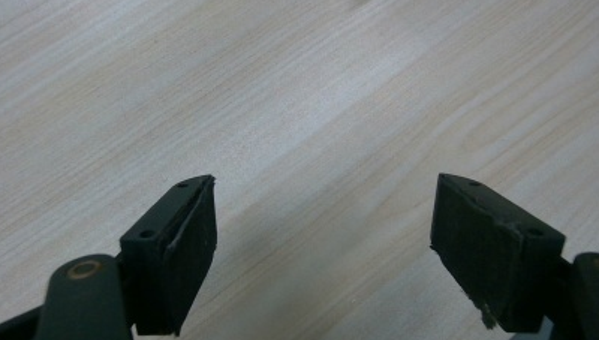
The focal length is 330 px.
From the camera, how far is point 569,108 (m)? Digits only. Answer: 0.14
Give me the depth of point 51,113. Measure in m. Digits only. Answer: 0.13
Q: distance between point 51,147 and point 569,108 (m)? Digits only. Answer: 0.22
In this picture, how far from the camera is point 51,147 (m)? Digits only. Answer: 0.13
